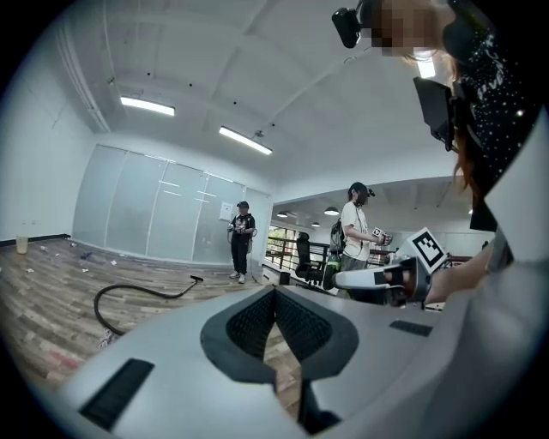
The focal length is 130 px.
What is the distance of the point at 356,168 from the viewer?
236.1cm

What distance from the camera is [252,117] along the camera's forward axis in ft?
9.134

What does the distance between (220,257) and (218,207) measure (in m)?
1.423

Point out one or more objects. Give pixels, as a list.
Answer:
- hose [126, 286]

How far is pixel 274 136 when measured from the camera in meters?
3.402

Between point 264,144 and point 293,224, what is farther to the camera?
point 293,224

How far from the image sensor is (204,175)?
126.38 inches

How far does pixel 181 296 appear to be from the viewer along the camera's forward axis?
1445 millimetres

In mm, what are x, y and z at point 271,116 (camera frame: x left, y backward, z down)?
(62, -2740, -2620)

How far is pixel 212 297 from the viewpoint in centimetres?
164.6

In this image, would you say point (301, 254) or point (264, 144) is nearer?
point (301, 254)

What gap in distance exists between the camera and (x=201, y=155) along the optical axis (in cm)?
312.0

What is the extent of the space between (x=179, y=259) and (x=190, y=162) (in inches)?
101.49

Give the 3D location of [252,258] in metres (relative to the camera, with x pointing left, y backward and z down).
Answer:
(0.696, -4.092, 1.255)

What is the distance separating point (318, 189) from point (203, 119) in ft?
11.888

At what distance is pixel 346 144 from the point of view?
2.586 meters

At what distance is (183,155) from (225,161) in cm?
120.0

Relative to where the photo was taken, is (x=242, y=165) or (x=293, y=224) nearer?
(x=242, y=165)
